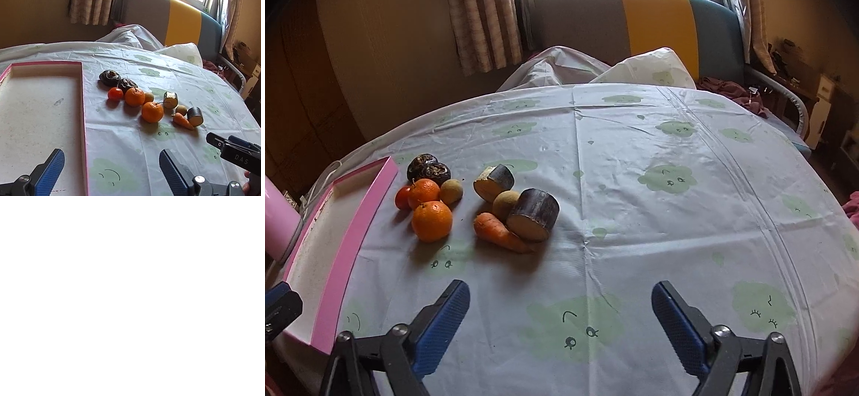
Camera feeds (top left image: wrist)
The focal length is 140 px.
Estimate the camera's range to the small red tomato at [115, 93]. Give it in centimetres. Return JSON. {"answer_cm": 26.5}
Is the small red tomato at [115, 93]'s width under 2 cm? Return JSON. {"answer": false}
